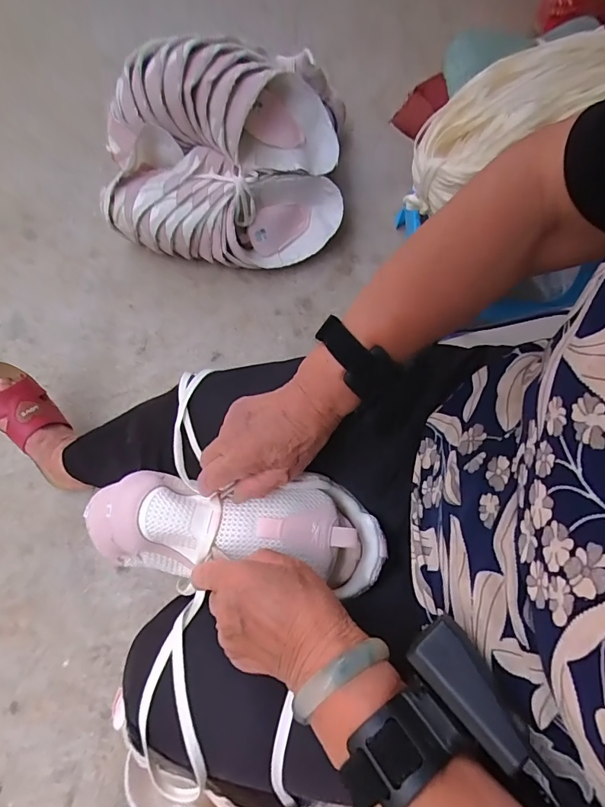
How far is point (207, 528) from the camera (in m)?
0.350
